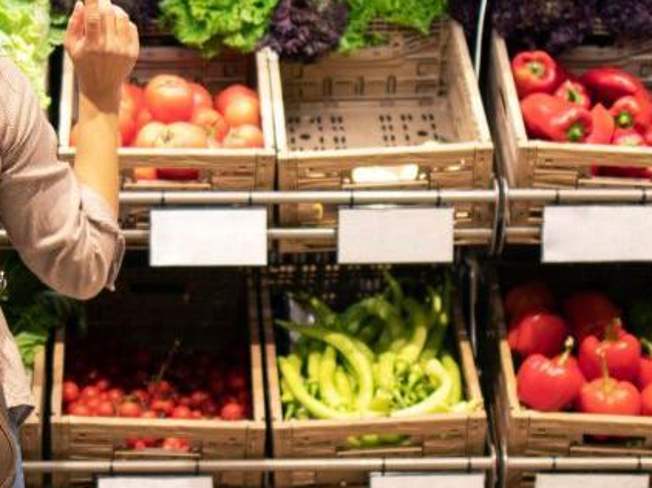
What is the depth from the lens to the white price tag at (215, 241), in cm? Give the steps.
Edge pixels: (148, 237), (267, 237)
Physical span across the view: about 23.9 cm
Span in pixels = 267 - 148 = 119 px
Focal length: about 1590 px
Distance from the camera = focal length * physical span / span in pixels = 1590 * 23.9 / 119 = 319.3 cm
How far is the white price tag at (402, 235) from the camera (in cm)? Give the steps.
Edge pixels: (335, 234), (454, 234)
Physical span across the view: about 23.9 cm
Span in pixels = 454 - 335 = 119 px
Distance from the camera = focal length * physical span / span in pixels = 1590 * 23.9 / 119 = 319.3 cm
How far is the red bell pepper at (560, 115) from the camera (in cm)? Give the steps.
Edge pixels: (521, 113), (592, 121)
Physical span across the view: about 15.0 cm
Span in pixels = sqrt((592 - 521)^2 + (121 - 113)^2) = 71 px
Distance from the camera = focal length * physical span / span in pixels = 1590 * 15.0 / 71 = 335.9 cm
